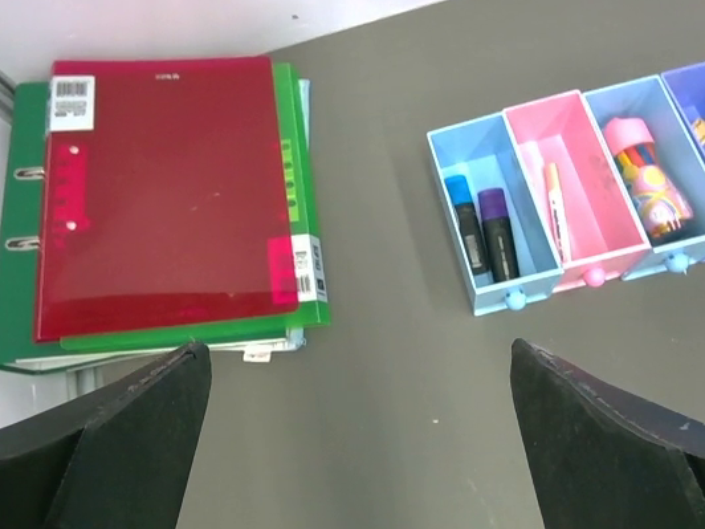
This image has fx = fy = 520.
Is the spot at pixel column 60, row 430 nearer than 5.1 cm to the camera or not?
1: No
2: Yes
1
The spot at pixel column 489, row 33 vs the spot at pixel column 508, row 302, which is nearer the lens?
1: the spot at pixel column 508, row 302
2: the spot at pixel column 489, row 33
1
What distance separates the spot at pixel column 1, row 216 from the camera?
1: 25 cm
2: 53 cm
2
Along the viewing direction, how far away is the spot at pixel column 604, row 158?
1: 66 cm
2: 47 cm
2
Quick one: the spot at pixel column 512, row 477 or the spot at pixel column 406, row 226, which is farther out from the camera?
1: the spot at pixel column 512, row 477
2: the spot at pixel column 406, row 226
2
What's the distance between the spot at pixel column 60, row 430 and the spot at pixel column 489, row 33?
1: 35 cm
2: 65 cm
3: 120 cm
2
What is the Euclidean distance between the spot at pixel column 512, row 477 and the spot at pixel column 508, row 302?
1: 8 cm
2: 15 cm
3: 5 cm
2
